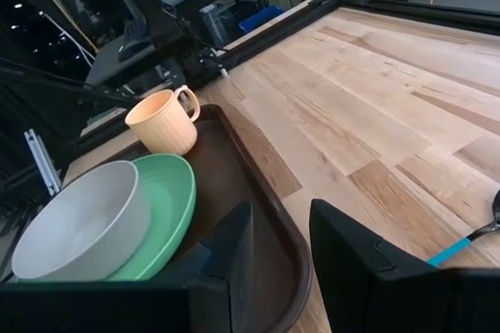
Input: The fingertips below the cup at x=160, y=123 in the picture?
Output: Yes.
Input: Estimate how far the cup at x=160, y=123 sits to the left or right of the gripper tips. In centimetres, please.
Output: 14.4 cm left, roughly.
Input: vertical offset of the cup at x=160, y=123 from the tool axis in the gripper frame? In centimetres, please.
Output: The gripper should go 6.1 cm down.
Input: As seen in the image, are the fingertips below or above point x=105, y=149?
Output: In the image, the fingertips are below point x=105, y=149.
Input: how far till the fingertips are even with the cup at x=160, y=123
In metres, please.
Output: 0.369 m from the fingertips.
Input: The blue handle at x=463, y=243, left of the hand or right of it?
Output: Confirmed: right.
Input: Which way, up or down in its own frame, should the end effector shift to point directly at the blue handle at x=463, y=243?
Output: It's down.
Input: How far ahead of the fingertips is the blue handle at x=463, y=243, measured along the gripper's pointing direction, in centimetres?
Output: Something like 10.2 cm.
